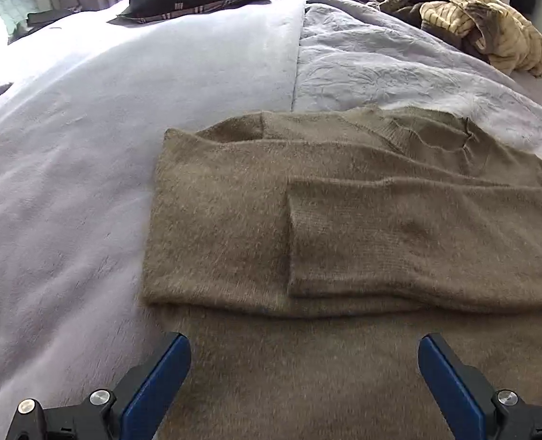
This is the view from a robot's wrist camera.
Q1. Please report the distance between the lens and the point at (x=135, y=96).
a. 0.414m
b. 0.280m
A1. b. 0.280m

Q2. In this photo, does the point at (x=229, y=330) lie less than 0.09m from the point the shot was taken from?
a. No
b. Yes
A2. a. No

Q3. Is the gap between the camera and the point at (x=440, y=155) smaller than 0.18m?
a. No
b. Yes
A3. a. No

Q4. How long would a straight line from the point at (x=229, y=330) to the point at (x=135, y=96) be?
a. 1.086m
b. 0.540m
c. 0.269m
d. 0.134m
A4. c. 0.269m

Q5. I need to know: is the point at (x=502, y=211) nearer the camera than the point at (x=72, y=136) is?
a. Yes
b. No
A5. a. Yes

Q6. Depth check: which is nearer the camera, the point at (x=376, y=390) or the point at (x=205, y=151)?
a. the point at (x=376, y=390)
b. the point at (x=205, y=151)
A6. a. the point at (x=376, y=390)

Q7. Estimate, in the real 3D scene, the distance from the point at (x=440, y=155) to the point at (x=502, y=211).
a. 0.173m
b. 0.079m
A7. b. 0.079m

